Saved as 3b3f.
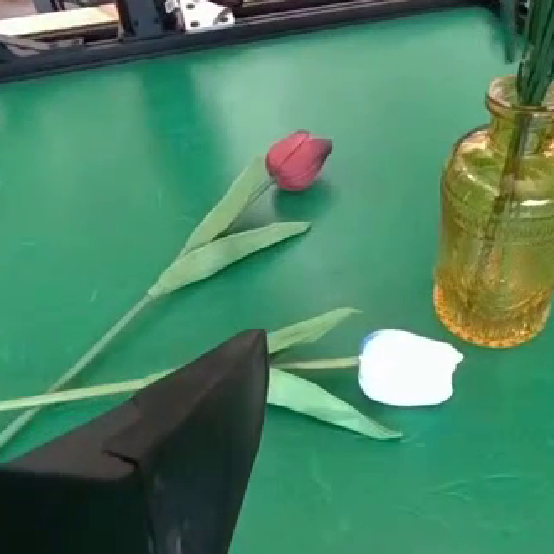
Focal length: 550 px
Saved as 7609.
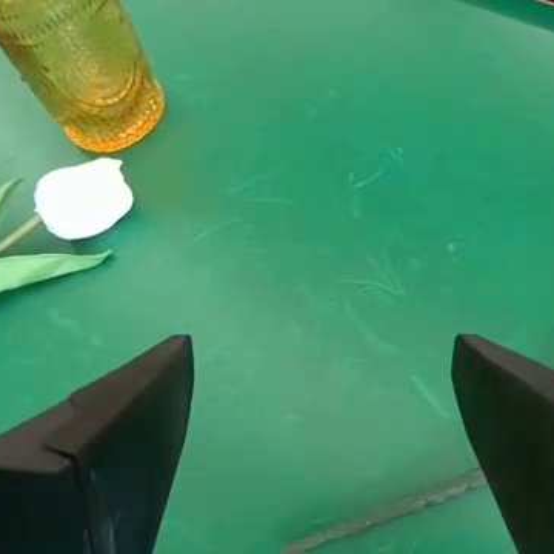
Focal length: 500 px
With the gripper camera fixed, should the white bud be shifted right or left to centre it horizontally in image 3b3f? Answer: left
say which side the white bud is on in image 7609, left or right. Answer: left
